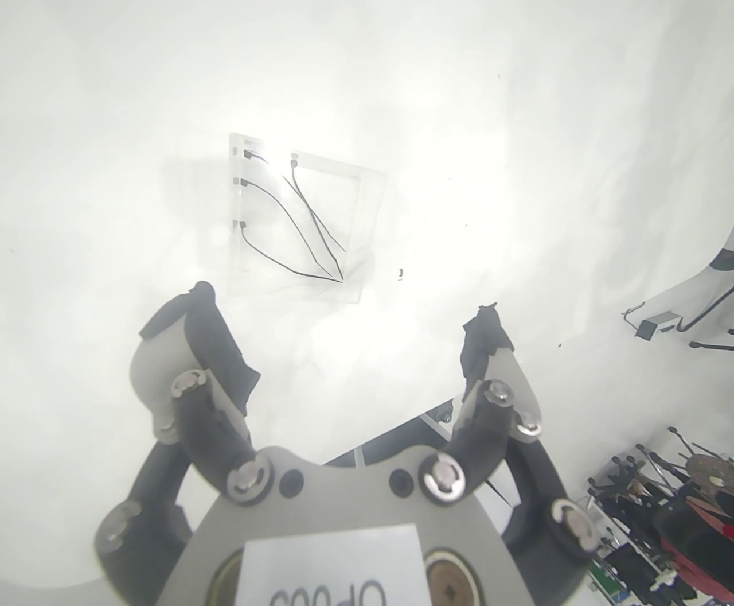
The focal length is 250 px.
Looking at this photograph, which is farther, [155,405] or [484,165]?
[484,165]

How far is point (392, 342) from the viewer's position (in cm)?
27.9

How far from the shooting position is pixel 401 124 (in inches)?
7.68

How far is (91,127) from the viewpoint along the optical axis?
14.8cm

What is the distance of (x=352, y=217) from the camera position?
213 millimetres

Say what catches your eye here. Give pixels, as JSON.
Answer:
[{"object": "clear square plate", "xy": [368, 229]}]

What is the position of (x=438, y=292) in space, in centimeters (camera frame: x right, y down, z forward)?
(9.0, -0.9, 27.0)

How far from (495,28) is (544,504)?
0.29 metres

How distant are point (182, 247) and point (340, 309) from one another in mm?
135

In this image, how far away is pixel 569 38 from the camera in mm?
205

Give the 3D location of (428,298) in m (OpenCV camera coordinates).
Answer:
(0.080, -0.003, 0.270)

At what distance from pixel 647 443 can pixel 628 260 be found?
4.26 m

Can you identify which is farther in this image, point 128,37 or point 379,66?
point 379,66

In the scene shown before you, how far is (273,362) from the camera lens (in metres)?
0.25

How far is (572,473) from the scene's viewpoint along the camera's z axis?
8.477 feet

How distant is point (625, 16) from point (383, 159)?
235 mm

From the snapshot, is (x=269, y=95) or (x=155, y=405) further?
(x=269, y=95)

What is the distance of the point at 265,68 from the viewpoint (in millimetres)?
160
